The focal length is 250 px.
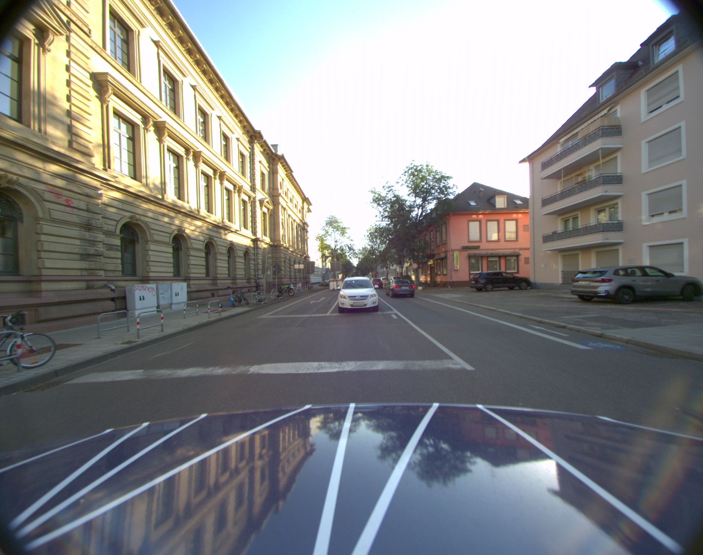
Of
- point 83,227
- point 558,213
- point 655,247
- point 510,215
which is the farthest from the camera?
point 510,215

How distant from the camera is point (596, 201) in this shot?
576 inches

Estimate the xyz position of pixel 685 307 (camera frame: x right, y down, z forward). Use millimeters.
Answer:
(12998, 1051, 9644)

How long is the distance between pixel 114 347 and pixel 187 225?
34.6 feet

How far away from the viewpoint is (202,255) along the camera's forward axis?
16.3 m

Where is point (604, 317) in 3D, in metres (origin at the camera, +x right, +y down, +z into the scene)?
(8.85, 1.30, 8.67)

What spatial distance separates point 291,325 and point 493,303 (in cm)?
1123

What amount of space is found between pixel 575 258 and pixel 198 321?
75.7 ft

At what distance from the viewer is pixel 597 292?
10553mm

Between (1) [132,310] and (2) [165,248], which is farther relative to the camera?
(2) [165,248]

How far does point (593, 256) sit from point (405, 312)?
1369 centimetres

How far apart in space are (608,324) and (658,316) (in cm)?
222

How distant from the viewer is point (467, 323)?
8.80 meters

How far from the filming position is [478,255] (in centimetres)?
2687

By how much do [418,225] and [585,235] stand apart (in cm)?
1291

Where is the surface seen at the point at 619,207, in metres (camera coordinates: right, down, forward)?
(15.13, -4.12, 14.04)

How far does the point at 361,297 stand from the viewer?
10.7m

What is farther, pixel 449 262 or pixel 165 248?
pixel 449 262

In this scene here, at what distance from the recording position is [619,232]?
45.5 feet

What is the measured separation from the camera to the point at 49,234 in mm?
7883

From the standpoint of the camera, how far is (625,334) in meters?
6.56

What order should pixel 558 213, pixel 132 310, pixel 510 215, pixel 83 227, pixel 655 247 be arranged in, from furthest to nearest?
pixel 510 215, pixel 558 213, pixel 655 247, pixel 132 310, pixel 83 227
